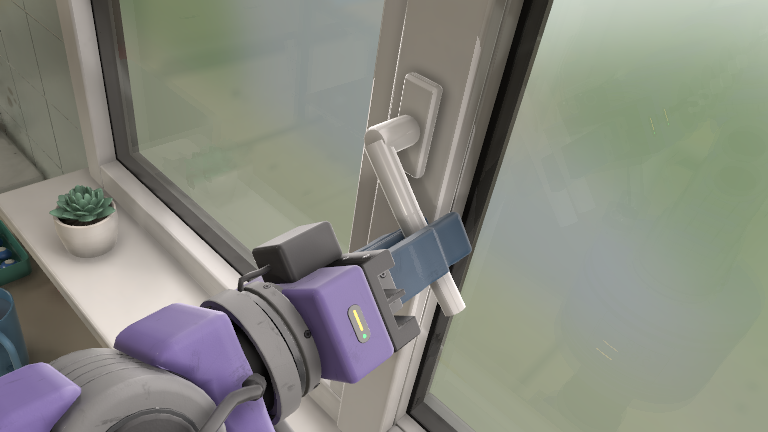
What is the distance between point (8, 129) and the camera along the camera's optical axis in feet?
5.212

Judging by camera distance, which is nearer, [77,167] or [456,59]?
[456,59]

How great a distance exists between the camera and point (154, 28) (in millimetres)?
793

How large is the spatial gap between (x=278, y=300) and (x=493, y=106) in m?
0.203

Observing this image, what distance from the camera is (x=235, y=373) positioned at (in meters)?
0.248

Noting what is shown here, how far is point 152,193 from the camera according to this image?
908 millimetres

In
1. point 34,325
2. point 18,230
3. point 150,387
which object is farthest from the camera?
point 34,325

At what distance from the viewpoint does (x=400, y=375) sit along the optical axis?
0.531 meters

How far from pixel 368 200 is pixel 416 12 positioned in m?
0.180

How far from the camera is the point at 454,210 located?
429 mm

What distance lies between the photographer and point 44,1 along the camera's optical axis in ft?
3.448

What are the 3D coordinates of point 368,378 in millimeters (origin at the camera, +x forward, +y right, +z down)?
(559, -15, 158)

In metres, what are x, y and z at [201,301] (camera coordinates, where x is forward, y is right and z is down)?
(0.813, -0.258, 0.121)

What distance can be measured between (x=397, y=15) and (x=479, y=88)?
3.39 inches

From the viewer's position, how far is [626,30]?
0.365 metres

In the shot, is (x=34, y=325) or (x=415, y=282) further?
(x=34, y=325)

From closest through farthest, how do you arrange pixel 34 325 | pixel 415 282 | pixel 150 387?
pixel 150 387 → pixel 415 282 → pixel 34 325

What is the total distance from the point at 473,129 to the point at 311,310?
0.183m

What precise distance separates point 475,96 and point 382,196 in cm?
11.8

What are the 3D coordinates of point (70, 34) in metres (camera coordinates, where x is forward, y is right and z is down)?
(0.826, -0.450, -0.261)

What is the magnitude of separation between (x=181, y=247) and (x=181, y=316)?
0.604 metres

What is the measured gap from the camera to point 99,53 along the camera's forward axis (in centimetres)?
85.2

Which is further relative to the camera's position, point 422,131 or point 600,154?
point 600,154
